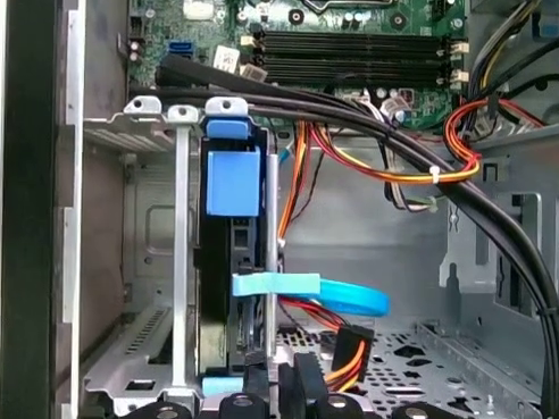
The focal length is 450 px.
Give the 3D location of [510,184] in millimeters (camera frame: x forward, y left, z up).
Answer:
(280, -141, 15)

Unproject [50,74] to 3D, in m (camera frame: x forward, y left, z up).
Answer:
(0.159, 0.084, 0.050)

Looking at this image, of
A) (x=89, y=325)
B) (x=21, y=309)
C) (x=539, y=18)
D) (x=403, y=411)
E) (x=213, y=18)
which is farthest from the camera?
(x=539, y=18)

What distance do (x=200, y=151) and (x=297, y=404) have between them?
104 millimetres

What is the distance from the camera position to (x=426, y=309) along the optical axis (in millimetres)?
352

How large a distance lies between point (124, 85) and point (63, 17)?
153 millimetres

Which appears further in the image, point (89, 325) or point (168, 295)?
point (168, 295)

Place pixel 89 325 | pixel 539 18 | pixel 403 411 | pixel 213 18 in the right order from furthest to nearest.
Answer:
pixel 539 18
pixel 213 18
pixel 89 325
pixel 403 411

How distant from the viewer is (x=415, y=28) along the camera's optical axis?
1.081 ft

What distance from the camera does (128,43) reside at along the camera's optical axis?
31.0cm

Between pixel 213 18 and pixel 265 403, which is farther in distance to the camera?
pixel 213 18

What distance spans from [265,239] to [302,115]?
0.09m

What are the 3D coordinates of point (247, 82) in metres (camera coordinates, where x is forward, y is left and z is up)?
(0.251, 0.018, 0.072)

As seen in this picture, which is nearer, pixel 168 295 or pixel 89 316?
pixel 89 316

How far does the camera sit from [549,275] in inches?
8.72

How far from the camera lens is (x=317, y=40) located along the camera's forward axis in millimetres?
318

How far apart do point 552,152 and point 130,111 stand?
0.21 meters

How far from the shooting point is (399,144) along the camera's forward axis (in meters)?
0.27

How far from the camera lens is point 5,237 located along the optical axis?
15.9 cm

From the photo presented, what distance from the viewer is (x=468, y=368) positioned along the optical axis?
0.854 ft

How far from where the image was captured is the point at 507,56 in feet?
1.11

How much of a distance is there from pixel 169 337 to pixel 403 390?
130 mm

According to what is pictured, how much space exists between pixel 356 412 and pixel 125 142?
0.666 feet
